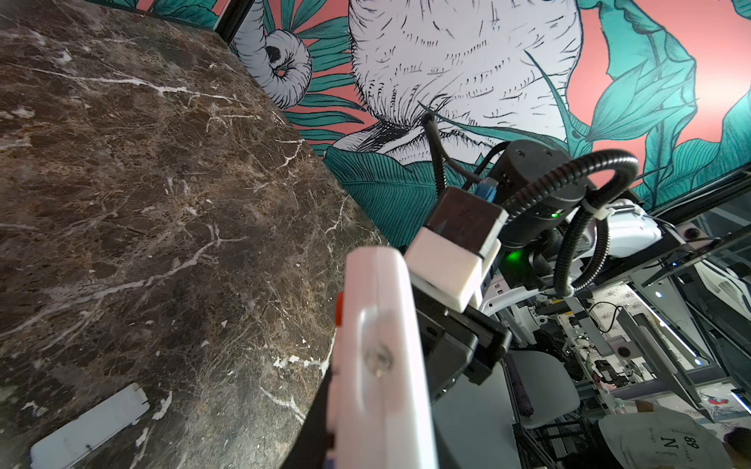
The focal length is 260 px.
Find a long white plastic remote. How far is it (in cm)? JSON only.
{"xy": [379, 422], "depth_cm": 5.1}
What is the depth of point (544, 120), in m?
0.608
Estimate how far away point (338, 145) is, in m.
0.742
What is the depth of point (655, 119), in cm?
56.0
